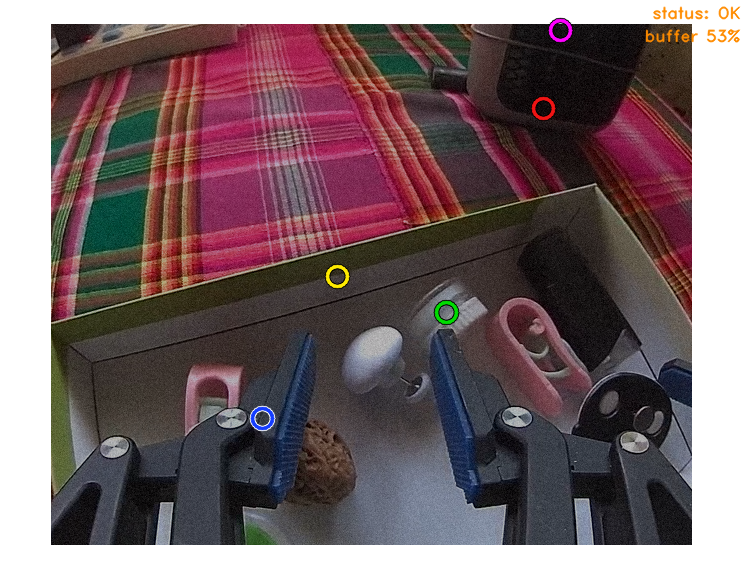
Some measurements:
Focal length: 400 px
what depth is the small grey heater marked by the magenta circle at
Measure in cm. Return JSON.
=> {"result_cm": 17.5}
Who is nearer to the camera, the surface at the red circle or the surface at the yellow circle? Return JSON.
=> {"result": "surface at the yellow circle"}
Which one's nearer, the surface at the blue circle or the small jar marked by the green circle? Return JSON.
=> {"result": "surface at the blue circle"}
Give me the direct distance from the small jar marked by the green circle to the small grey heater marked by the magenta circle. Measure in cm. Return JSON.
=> {"result_cm": 17.8}
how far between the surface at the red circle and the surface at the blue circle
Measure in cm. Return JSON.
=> {"result_cm": 23.7}
